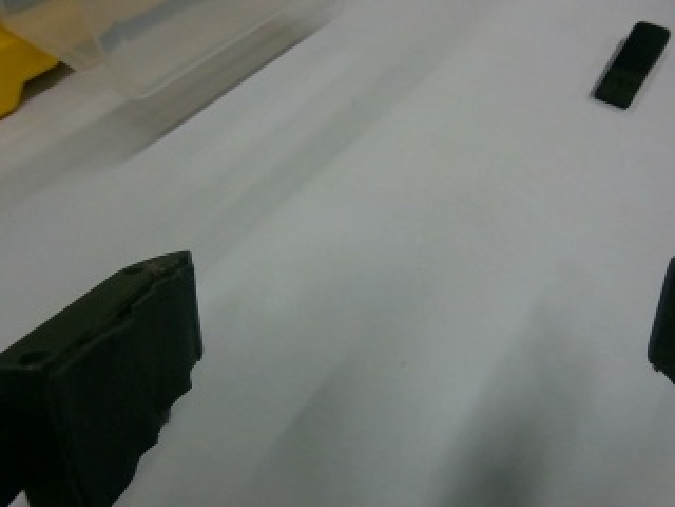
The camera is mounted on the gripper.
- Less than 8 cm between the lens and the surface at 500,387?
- no
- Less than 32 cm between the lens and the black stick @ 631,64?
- yes
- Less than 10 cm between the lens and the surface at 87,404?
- yes
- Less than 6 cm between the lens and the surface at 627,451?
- no
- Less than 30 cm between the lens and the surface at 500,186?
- yes
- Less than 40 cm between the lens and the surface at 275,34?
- yes
